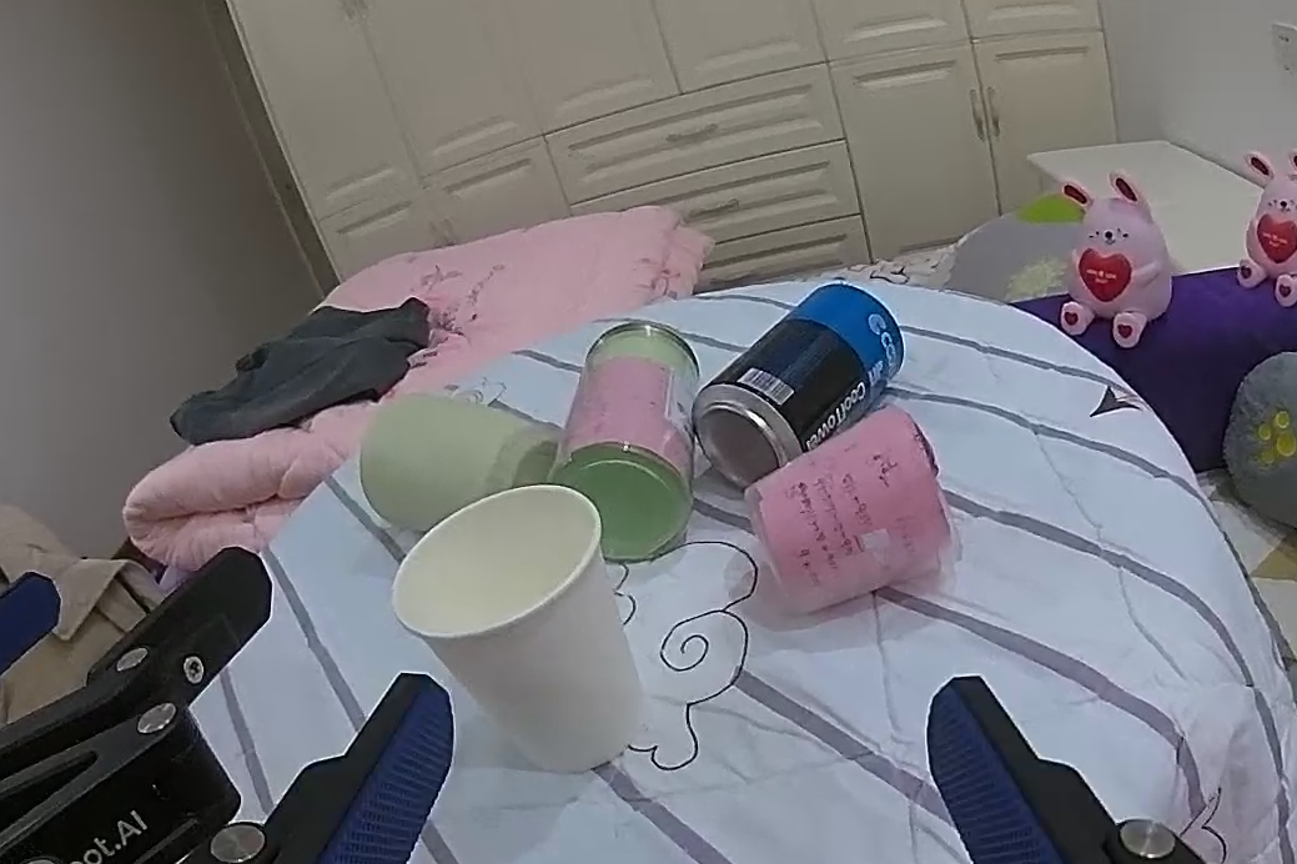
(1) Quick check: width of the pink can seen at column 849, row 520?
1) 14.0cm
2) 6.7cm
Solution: 2
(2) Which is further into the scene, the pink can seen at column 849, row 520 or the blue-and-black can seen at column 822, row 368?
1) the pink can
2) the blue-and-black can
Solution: 2
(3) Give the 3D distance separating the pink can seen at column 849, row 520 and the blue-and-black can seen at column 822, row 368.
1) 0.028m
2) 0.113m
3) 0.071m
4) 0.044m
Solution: 2
